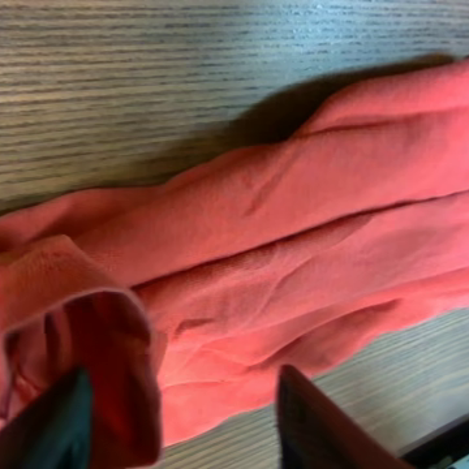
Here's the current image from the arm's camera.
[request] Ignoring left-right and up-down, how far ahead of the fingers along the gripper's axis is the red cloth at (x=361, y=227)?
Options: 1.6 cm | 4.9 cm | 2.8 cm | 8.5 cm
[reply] 8.5 cm
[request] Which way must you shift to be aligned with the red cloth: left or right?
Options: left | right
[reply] right
